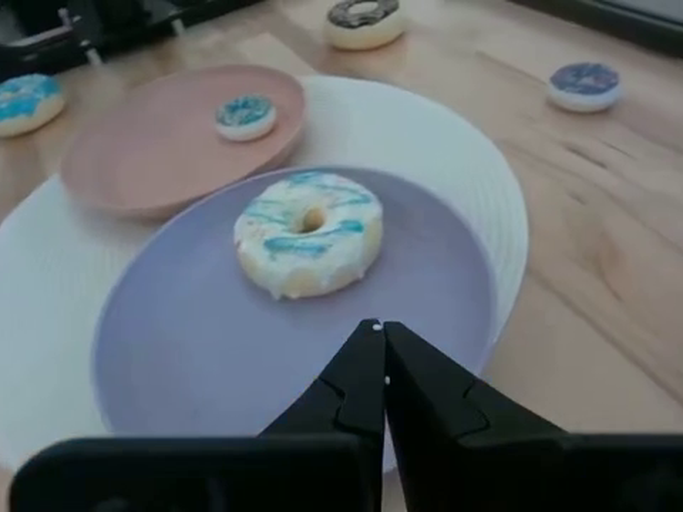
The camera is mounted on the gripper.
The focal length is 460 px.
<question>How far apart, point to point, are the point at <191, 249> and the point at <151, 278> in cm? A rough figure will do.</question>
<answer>3 centimeters.</answer>
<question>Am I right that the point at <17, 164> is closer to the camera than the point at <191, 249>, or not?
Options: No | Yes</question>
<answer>No</answer>
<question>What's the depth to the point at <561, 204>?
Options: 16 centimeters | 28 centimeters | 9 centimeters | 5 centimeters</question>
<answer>28 centimeters</answer>
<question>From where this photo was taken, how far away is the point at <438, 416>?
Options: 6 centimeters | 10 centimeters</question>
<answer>6 centimeters</answer>
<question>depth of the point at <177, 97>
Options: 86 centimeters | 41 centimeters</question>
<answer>41 centimeters</answer>
